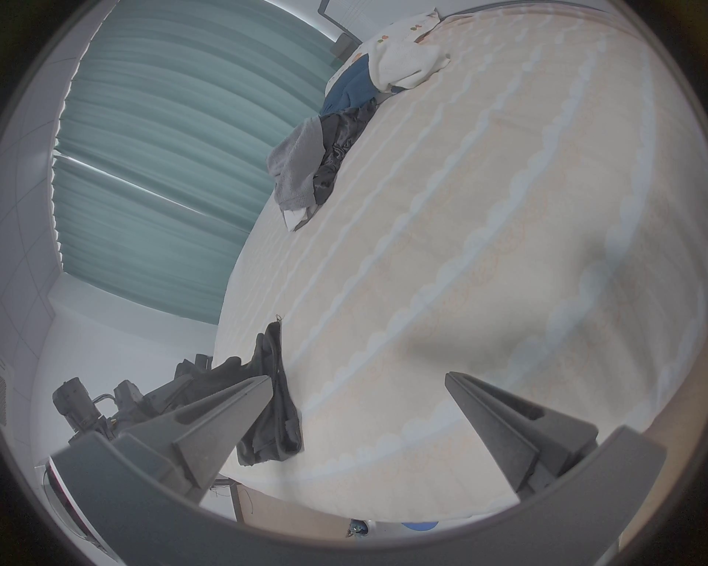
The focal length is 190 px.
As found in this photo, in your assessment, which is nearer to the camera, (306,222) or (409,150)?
(409,150)

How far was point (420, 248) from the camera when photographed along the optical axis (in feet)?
0.52

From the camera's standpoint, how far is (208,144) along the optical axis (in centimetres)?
101.7

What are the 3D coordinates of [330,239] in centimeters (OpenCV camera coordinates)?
(-3.5, -6.6, 28.2)

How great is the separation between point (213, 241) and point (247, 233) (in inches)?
14.50

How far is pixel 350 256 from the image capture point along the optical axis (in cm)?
23.0

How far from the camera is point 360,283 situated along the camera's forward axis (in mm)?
203

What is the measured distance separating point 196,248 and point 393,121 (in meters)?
2.10

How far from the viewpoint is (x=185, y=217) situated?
1322mm

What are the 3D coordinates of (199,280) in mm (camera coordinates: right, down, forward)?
(-1771, -30, 1834)

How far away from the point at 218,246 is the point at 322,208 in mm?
1838

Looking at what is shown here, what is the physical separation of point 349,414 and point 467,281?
15.2cm

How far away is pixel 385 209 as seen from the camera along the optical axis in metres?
0.21

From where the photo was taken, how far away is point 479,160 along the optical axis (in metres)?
0.13

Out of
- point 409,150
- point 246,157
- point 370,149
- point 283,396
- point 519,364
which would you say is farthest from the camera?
point 246,157

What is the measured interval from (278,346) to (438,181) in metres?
0.32

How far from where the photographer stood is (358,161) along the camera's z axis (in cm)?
30.1

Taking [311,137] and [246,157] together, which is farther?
[246,157]

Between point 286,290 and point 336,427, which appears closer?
point 336,427

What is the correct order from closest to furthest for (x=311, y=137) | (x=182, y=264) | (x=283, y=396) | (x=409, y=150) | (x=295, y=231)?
(x=409, y=150)
(x=283, y=396)
(x=311, y=137)
(x=295, y=231)
(x=182, y=264)

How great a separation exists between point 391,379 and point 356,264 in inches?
5.00

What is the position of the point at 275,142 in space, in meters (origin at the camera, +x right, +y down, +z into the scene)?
(-0.595, -1.070, 1.191)

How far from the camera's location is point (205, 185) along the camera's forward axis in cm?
122.0
